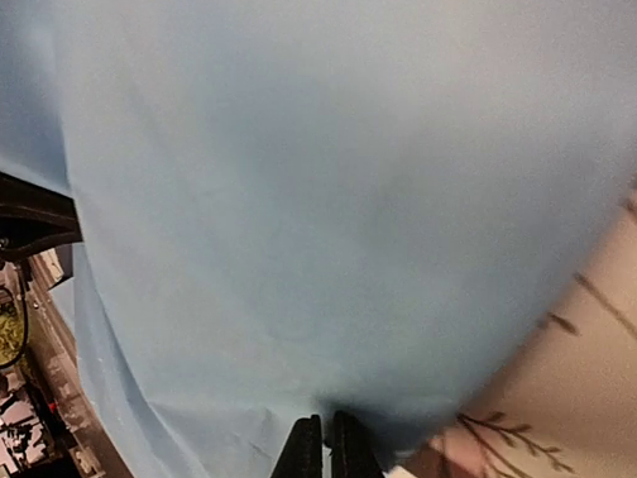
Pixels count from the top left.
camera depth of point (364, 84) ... 6.4 centimetres
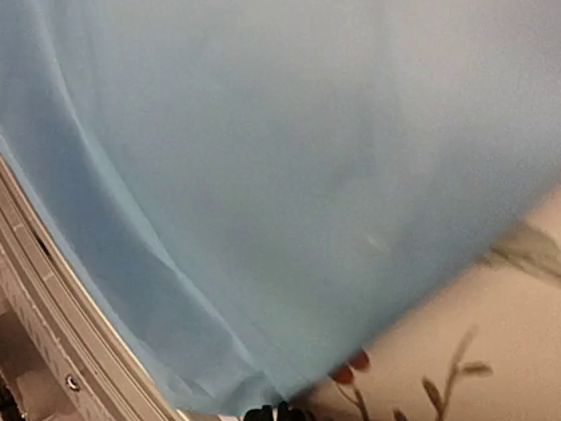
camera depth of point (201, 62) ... 7.6 centimetres
